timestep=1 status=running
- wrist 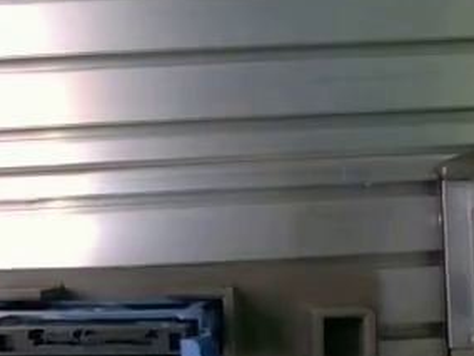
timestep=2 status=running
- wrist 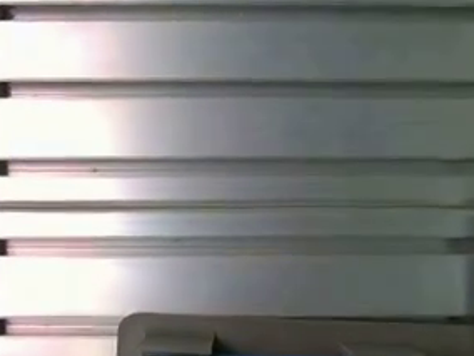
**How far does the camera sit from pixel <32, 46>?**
~34.3 centimeters.

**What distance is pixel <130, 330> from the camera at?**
~32.1 centimeters.

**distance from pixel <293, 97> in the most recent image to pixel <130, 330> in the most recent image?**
~14.2 centimeters.

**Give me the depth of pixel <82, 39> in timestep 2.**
~34.4 centimeters.

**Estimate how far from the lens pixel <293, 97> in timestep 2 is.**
~34.0 centimeters.

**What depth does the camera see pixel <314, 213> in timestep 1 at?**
~36.7 centimeters.

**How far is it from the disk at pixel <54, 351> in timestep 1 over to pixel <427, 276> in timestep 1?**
~22.6 centimeters.

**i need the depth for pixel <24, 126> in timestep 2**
~33.9 centimeters.

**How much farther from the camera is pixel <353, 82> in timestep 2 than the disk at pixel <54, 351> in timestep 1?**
13.4 centimeters.

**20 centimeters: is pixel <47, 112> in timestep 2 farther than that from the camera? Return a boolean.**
True

